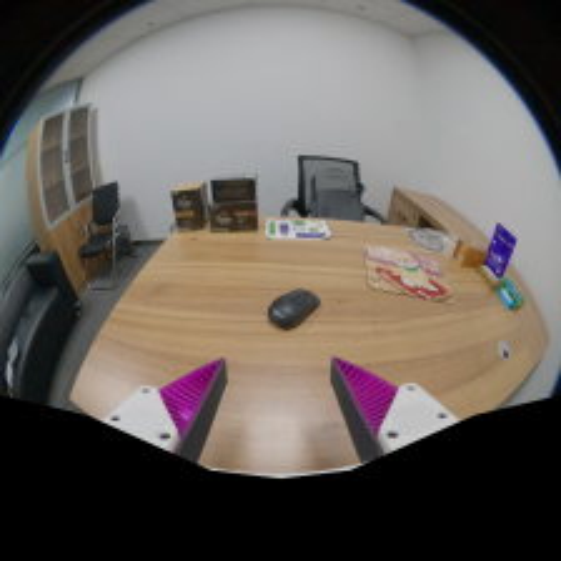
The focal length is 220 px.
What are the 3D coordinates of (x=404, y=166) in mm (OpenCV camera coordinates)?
(1089, -995, 1510)

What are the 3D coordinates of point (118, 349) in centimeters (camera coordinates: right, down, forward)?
(-30.1, 13.0, 30.7)

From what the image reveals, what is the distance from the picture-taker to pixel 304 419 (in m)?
0.251

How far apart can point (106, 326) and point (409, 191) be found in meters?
1.751

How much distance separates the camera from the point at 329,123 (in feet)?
4.519

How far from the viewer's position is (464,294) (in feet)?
1.477

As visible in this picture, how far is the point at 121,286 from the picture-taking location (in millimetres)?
1514

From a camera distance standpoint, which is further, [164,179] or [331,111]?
[164,179]

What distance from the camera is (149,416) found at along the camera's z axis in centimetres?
6.9

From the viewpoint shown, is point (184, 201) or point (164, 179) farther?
point (164, 179)

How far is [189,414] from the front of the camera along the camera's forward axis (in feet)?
0.284

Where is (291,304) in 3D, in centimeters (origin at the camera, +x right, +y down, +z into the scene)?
(1.9, 4.3, 38.2)

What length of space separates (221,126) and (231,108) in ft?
0.576

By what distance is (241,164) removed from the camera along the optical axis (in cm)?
162.0

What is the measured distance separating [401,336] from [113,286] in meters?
2.018

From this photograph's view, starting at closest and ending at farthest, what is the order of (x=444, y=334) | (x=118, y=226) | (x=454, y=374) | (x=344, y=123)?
(x=454, y=374), (x=444, y=334), (x=344, y=123), (x=118, y=226)

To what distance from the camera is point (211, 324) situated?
0.378m

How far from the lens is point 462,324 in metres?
0.369

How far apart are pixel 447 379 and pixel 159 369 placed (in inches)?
19.59

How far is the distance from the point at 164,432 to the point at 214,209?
63.2 centimetres

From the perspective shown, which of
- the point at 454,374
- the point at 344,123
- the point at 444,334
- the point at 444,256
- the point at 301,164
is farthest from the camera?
the point at 344,123

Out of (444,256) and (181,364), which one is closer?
(181,364)

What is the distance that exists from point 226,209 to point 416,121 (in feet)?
6.172
